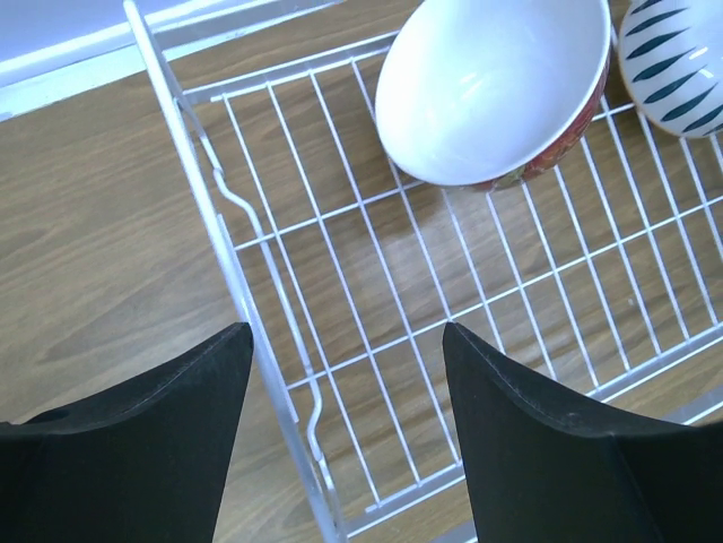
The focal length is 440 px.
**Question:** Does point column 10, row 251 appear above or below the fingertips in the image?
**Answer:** above

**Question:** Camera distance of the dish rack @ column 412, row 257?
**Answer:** 12.5 inches

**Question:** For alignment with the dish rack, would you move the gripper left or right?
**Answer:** right

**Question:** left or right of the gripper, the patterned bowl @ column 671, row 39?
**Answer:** right

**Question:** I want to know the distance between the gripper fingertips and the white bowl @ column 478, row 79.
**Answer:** 6.7 inches

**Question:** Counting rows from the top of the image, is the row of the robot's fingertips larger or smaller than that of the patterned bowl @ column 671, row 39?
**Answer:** larger

